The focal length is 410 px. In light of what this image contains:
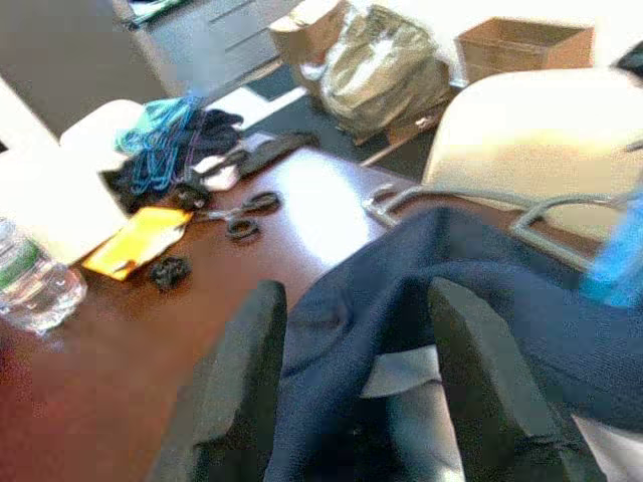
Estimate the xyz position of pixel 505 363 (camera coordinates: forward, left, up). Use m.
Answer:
(0.071, -0.031, -0.021)

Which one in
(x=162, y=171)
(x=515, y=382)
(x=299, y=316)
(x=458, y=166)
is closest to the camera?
(x=515, y=382)

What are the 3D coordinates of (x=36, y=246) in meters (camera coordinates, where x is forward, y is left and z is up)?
(0.455, 0.320, -0.006)

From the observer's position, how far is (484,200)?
35.3 centimetres

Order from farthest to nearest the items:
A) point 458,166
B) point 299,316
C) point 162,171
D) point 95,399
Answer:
point 162,171
point 458,166
point 95,399
point 299,316

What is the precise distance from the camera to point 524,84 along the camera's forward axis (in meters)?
0.415

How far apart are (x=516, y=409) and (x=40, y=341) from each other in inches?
21.07

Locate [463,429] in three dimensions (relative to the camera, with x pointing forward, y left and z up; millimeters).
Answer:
(80, -27, -37)

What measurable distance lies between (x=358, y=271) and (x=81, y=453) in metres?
0.264

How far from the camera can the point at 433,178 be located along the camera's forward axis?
0.499 meters

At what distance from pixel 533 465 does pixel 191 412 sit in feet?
0.171

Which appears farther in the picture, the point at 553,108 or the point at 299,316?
the point at 553,108

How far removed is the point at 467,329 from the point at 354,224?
1.056 ft

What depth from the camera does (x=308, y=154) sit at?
55.2 centimetres

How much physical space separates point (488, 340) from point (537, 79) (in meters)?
0.417

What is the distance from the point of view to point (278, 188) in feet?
1.681

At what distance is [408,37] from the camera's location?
1.648m

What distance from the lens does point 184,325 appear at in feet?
1.270

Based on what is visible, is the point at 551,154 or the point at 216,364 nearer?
the point at 216,364

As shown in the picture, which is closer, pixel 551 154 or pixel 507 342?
pixel 507 342

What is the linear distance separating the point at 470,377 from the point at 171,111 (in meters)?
1.208

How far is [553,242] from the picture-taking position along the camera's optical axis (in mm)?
290

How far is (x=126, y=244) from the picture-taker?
0.545m
